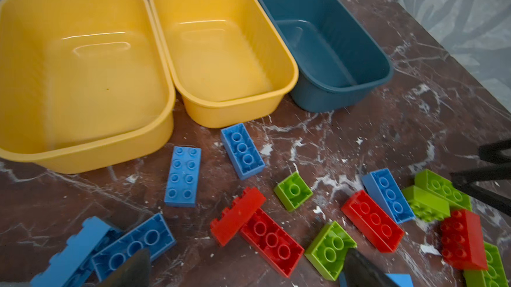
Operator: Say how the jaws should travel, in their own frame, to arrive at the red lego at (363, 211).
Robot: right by 5.9 inches / down by 3.5 inches / forward by 4.9 inches
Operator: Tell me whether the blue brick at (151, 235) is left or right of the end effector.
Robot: left
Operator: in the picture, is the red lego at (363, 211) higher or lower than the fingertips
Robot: higher
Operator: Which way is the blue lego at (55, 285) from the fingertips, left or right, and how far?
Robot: left by 5.9 inches
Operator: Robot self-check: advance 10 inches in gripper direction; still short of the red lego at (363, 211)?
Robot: no
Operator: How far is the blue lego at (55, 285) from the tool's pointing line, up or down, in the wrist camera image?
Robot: down by 2.9 inches
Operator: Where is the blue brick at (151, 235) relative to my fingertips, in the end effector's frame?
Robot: left by 3.7 inches / down by 2.8 inches / forward by 3.1 inches
